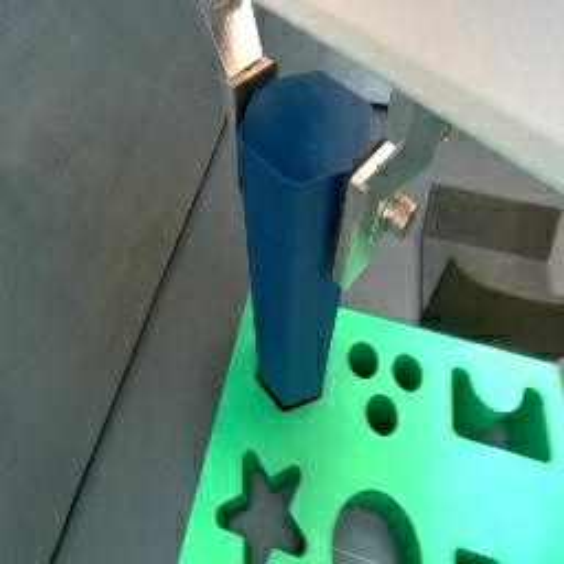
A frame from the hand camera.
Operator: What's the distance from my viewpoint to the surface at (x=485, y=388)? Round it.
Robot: 24 cm
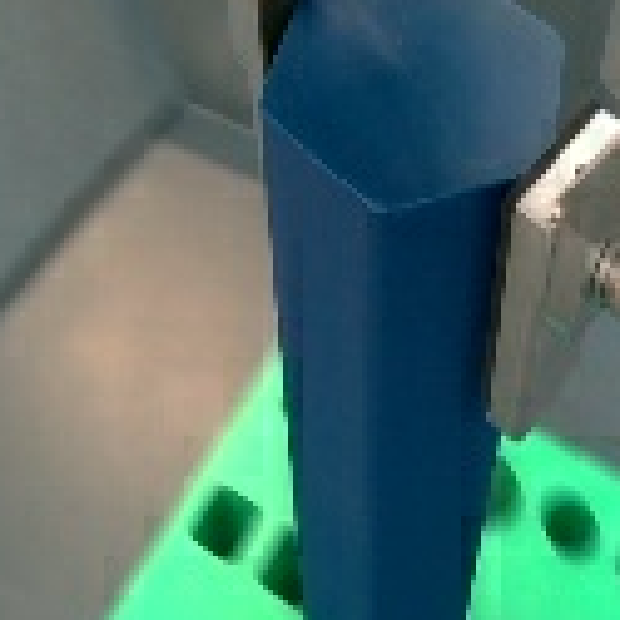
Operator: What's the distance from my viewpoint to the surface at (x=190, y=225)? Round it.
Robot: 56 cm
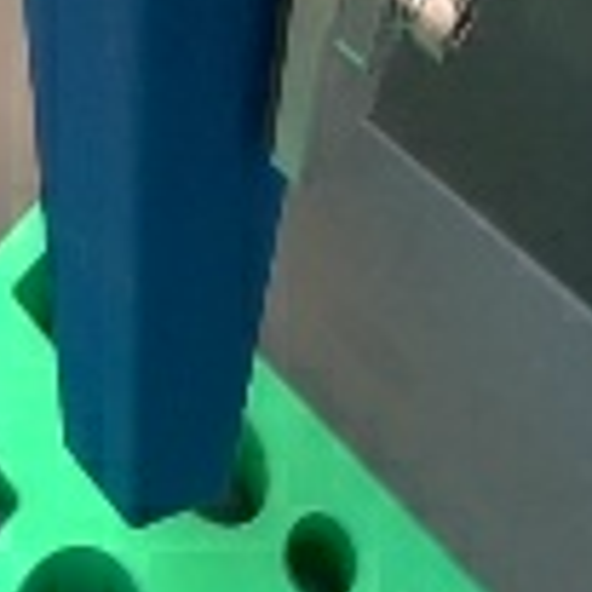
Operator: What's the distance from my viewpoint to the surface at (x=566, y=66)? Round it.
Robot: 40 cm
